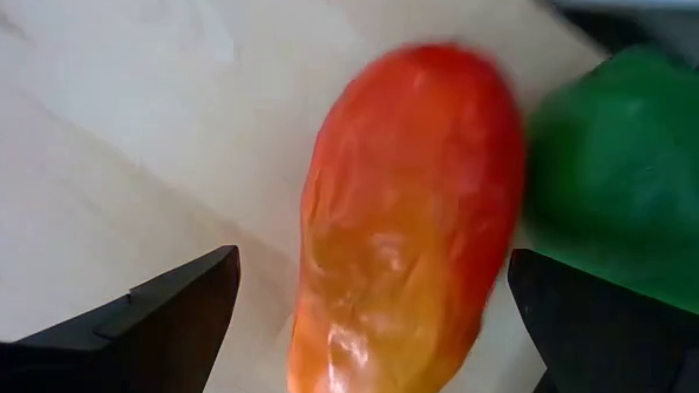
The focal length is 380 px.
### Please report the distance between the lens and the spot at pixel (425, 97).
10.5 centimeters

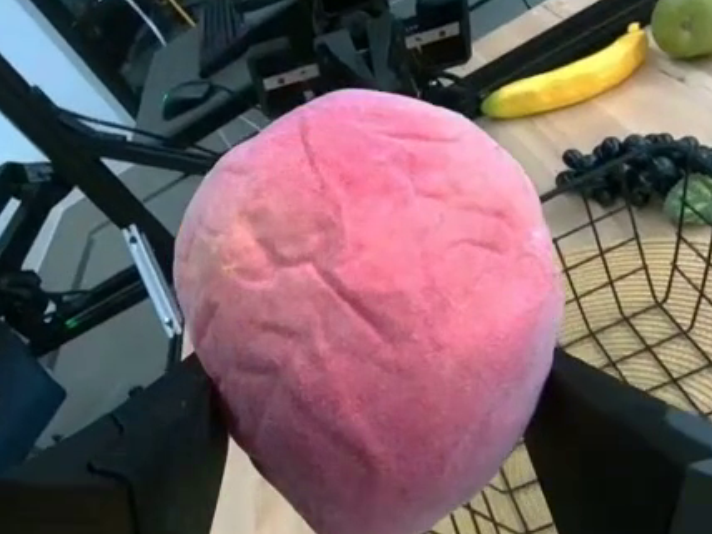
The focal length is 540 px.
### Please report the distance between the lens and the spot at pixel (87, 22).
321.0 centimeters

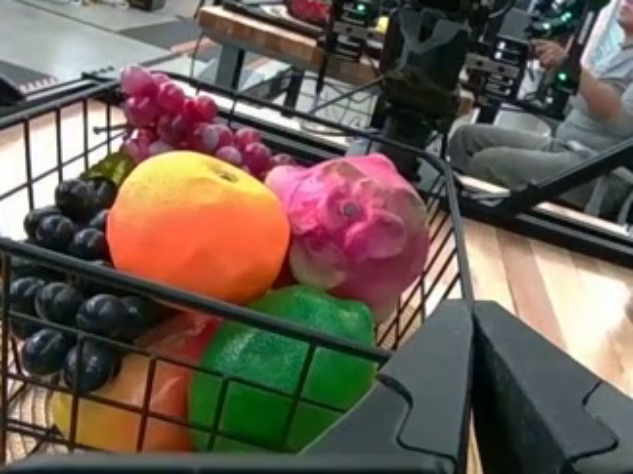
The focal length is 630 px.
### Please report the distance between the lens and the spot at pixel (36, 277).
29.6 centimeters

